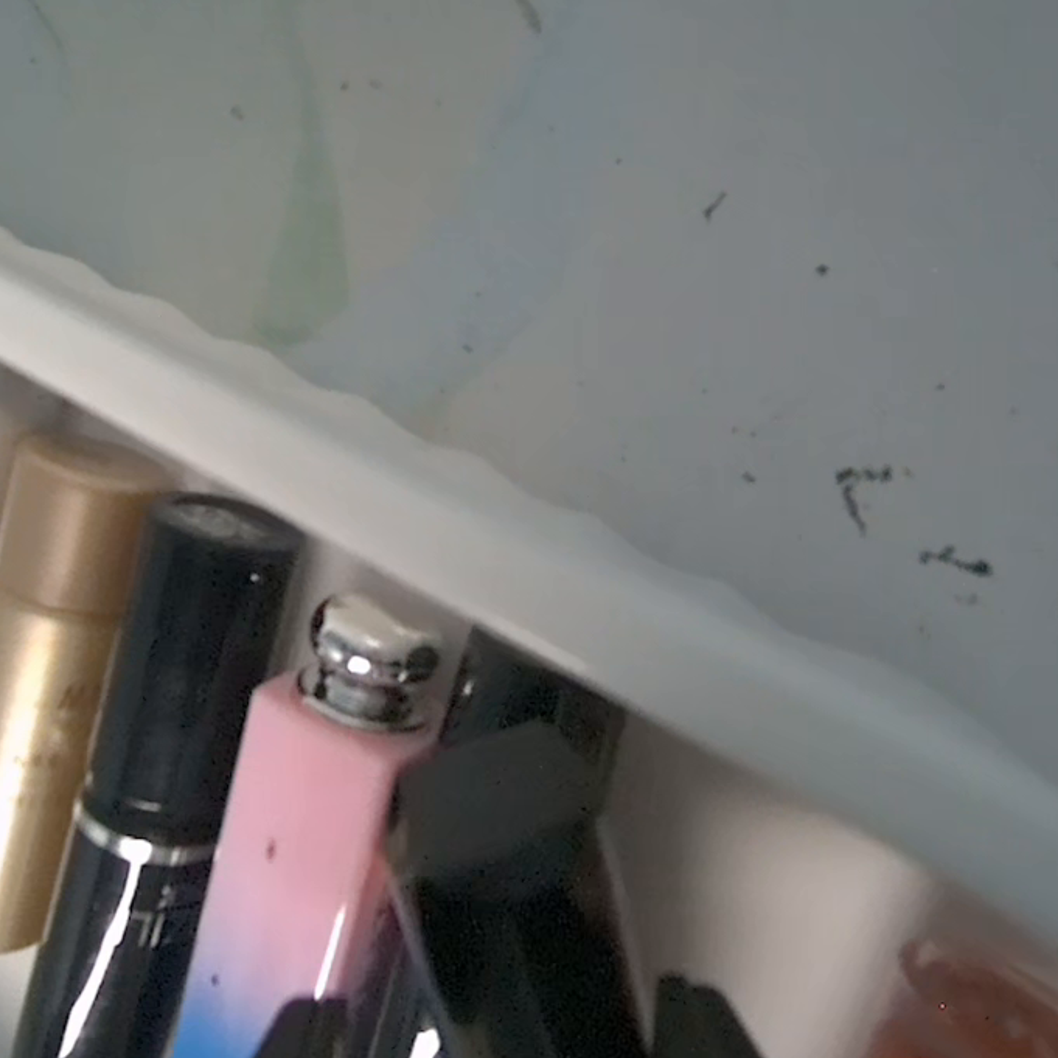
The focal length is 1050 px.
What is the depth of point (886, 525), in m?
0.118
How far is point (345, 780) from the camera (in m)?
0.120
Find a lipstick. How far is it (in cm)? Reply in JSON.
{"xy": [216, 549], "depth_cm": 12.8}
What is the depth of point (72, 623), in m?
0.136
